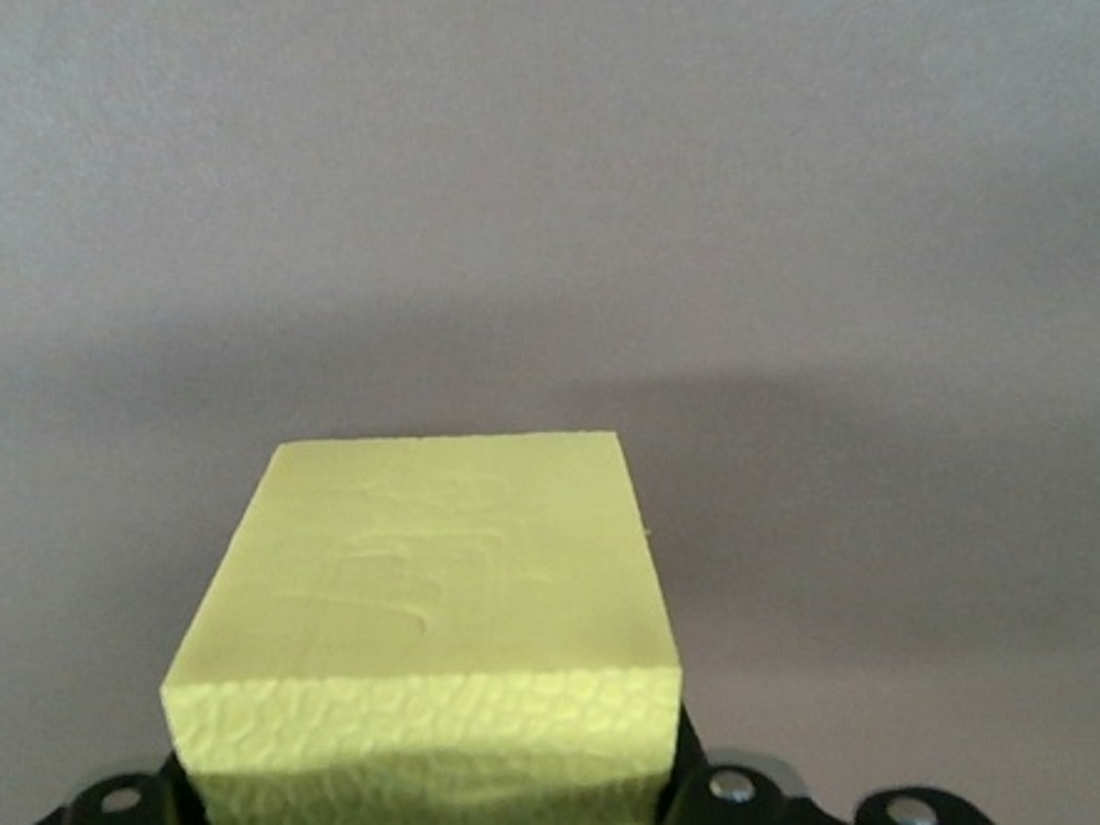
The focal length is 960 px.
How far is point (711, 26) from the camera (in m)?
0.221
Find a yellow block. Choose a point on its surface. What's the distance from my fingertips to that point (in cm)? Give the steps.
Where the fingertips would meet: at (451, 692), depth ≈ 16.4 cm
Yellow block: at (423, 684), depth ≈ 10.7 cm
Forward = object depth - fingertip depth = 10.7 - 16.4 = -5.7 cm
Right of the fingertips ≈ 0.1 cm
Down from the fingertips ≈ -2.1 cm
Distance = √(forward² + right² + down²) = √((-5.7)² + 0.1² + (-2.1)²) = 6.1 cm
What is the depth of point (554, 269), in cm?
23.7
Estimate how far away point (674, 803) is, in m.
0.113
